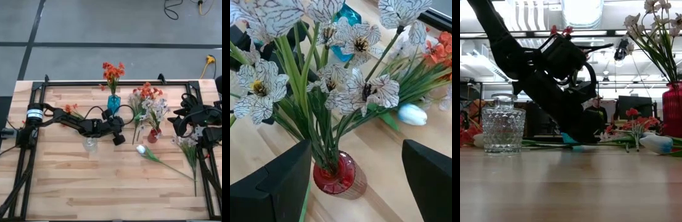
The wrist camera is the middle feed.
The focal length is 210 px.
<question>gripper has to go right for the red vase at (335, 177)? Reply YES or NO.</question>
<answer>NO</answer>
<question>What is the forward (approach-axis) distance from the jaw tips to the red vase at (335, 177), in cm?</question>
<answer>Around 9.7 cm to go.</answer>
